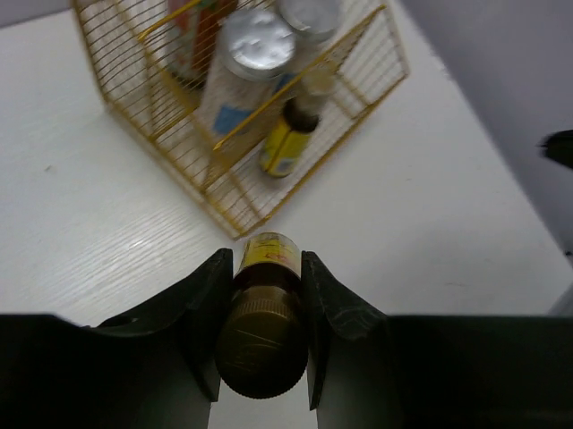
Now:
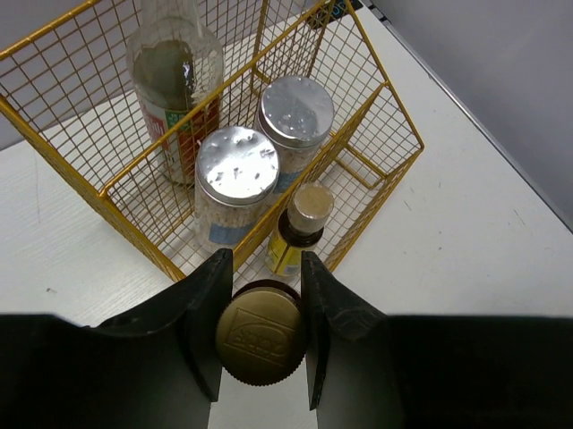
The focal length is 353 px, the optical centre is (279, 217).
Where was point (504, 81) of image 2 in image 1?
[476, 40]
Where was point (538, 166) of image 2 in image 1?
[494, 122]
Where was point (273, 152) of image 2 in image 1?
[287, 37]
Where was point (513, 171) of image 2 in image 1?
[474, 122]
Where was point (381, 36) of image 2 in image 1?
out of view
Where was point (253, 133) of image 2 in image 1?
[272, 17]
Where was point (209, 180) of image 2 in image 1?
[231, 50]
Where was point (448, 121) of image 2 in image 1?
[425, 70]
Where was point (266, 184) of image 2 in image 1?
[279, 63]
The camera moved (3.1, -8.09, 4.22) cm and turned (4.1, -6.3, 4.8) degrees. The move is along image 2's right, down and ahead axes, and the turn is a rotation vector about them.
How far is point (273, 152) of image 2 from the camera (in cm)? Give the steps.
Same point in image 1: (287, 37)
Lens distortion: small
Without the rotation = (287, 37) rotated by (-4.1, 6.3, -4.8) degrees = (311, 65)
Shift in y = 65 - 152 = -87 px
Pixels from centre = 65 - 217 = -152 px
Depth = (focal length * move down - pixels from centre * move ahead) / shift = (353 * (-8.09) - (-152) * 4.22) / (-87) = (-2855.77 - (-641.44)) / (-87) = -2214.33 / (-87) = 25.5 cm
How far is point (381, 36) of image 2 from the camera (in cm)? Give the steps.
Same point in image 1: out of view, so can't triangulate
Depth by eye ~ 55.1 cm
